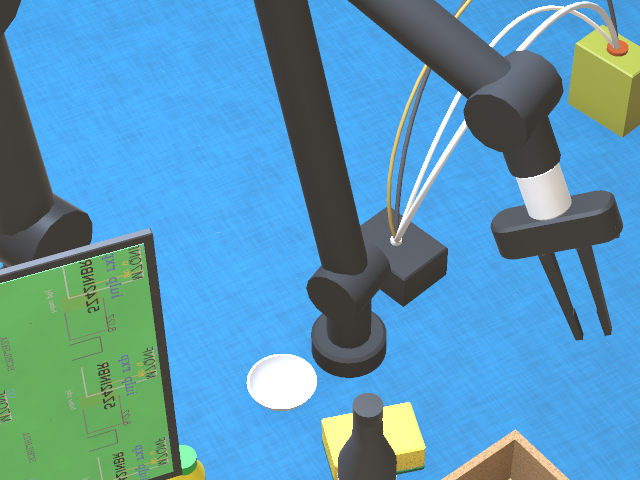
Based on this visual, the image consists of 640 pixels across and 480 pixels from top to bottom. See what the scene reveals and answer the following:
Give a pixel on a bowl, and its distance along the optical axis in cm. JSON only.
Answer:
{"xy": [281, 382], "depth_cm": 194.9}

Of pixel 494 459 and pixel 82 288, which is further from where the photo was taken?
pixel 494 459

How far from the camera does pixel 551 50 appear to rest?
234.8 centimetres

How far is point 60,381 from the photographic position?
1.536 metres

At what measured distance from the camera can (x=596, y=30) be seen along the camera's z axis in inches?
86.94

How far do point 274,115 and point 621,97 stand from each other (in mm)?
460

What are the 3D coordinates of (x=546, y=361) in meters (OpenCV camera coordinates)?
(0.265, 0.142, 1.971)

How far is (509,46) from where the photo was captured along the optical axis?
2.355 meters

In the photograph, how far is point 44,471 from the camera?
1.620 meters

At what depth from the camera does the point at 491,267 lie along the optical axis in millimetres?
2072

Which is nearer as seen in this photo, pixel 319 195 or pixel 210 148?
pixel 319 195

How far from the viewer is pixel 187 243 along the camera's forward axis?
210.6cm

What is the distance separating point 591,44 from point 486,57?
2.188 ft

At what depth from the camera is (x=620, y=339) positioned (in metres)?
1.992

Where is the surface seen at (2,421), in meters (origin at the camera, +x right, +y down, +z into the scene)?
(-0.291, 0.167, 1.545)

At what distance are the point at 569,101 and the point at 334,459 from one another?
2.256ft

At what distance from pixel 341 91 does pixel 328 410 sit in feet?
1.782
